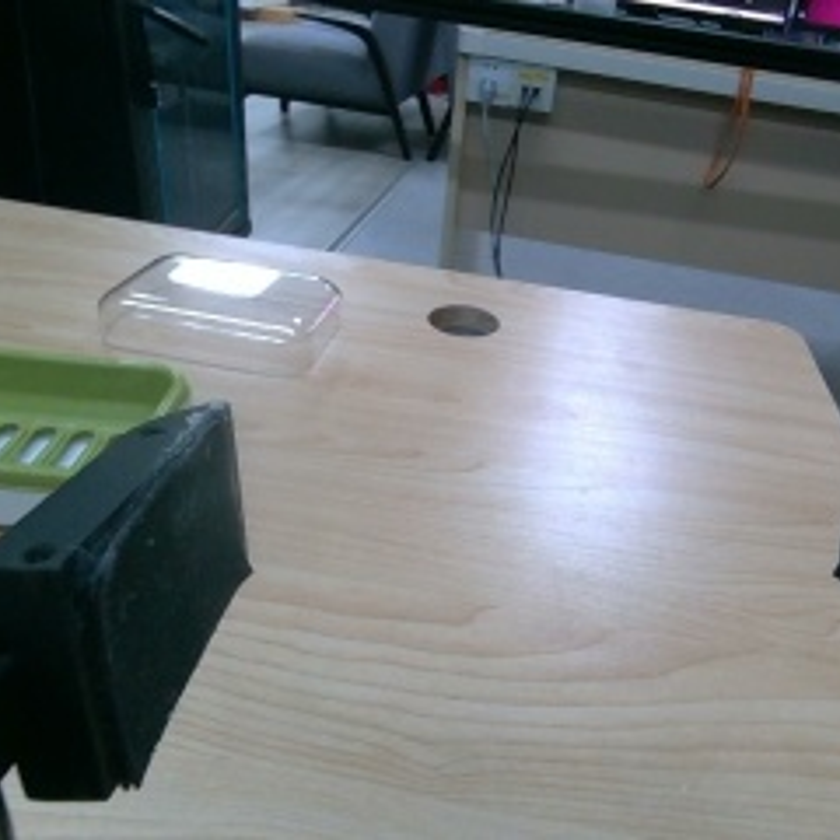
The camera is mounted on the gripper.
**To group a napkin with the lid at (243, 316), which side of the photo, right or left, should it be placed on?**
Left

**To tow the lid further from the centre of the photo, which side of it should the rope be tied to, left or right?**
Left

